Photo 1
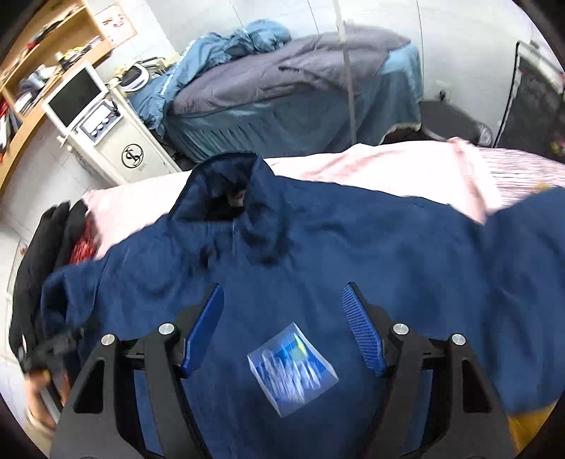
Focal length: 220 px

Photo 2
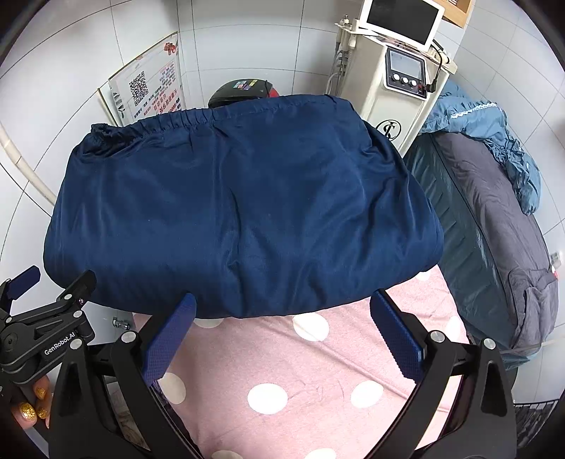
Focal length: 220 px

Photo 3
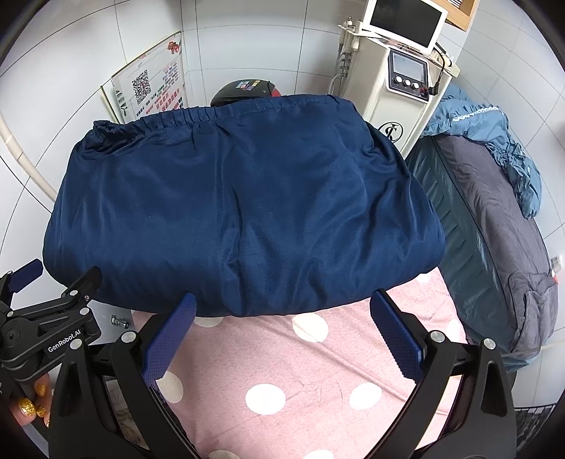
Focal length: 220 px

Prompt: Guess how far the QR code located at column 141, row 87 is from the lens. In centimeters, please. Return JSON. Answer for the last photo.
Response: {"value_cm": 63.8}

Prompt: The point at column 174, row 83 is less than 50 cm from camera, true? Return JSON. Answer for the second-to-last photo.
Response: {"value": false}

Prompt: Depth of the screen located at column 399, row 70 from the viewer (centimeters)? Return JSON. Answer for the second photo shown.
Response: {"value_cm": 56.6}

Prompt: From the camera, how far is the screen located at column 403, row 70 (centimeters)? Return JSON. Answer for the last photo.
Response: {"value_cm": 56.4}

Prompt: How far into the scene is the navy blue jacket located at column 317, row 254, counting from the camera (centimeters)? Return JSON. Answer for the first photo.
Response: {"value_cm": 21.0}

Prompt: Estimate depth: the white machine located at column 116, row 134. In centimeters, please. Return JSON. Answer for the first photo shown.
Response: {"value_cm": 83.1}

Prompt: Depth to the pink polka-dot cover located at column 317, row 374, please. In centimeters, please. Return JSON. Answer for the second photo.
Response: {"value_cm": 34.7}

